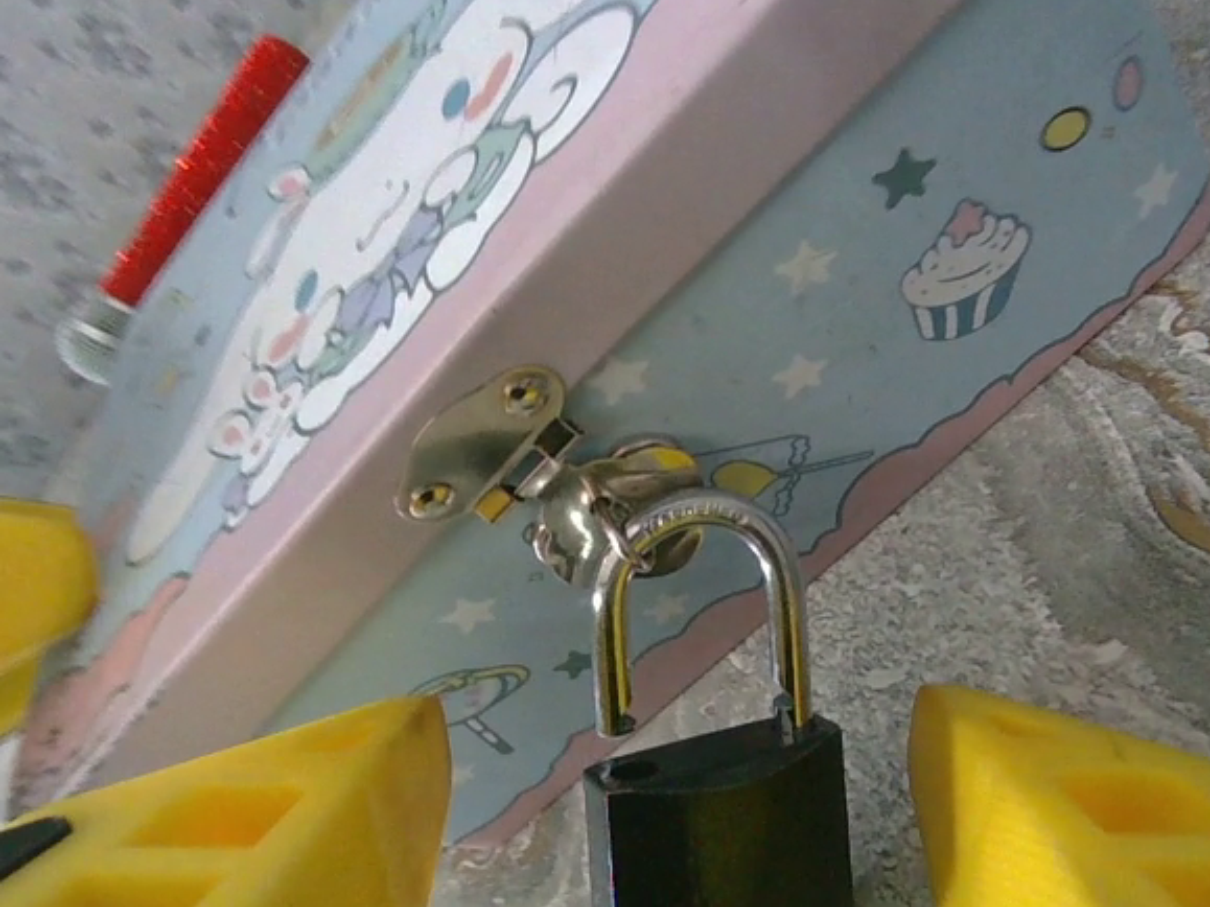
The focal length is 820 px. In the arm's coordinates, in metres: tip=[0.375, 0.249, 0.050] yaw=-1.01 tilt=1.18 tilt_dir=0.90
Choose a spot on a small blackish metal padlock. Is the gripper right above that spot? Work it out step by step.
Small blackish metal padlock: at (722, 828)
Where the gripper would land: (680, 732)
Offset right in the image ≈ 0.008 m
Offset up in the image ≈ -0.011 m
Image right, in the arm's axes = (cos(yaw), sin(yaw)) = (cos(-1.01), sin(-1.01)) = (0.532, -0.847)
Image up, in the arm's axes = (-sin(yaw), cos(yaw)) = (0.847, 0.532)
Move = offset right × image right + offset up × image up = 0.008 × (0.532, -0.847) + (-0.011) × (0.847, 0.532) = (-0.005, -0.013) m
New position = tip + move = (0.375, 0.249) + (-0.005, -0.013) = (0.370, 0.236) m
Distance to move = √((-0.005)² + (-0.013)²) = 0.014 m
Lined up (within 0.02 m)? 0.014 < 0.02, so yes
